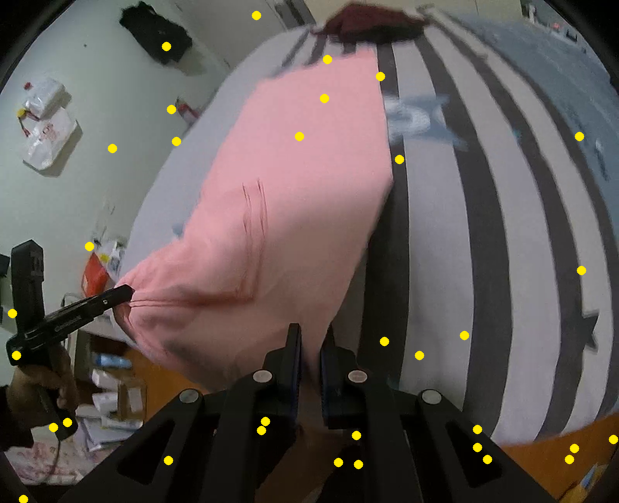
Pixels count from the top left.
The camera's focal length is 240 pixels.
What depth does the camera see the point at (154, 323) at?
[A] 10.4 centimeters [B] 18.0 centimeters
[B]
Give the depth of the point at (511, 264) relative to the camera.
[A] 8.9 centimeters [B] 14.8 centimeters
[B]
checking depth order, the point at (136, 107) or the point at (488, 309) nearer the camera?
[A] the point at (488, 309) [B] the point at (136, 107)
[A]
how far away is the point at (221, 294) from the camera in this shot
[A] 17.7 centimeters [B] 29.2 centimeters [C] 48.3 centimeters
[A]
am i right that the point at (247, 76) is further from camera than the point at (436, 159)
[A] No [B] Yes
[B]
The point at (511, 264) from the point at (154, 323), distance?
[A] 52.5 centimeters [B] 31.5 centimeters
[B]
